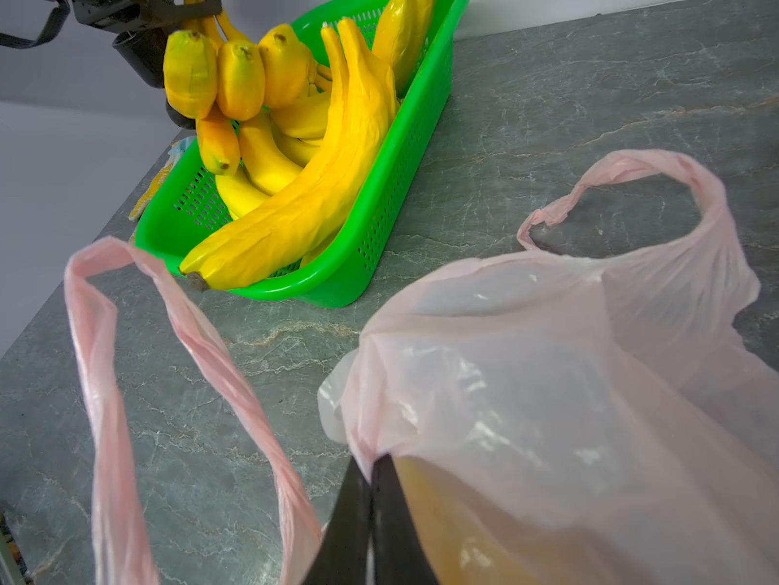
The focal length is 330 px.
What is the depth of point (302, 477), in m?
0.249
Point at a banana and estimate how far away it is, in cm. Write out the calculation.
Position in the image: (242, 80)
Edges: (219, 80), (265, 80)
Size in the image = 265 − 219 = 46 px
Real size ≈ 3.9 cm
Depth = focal length × real size / size in the image = 330 × 3.9 / 46 = 28.0 cm
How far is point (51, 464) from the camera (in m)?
0.363
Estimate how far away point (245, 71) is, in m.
0.284
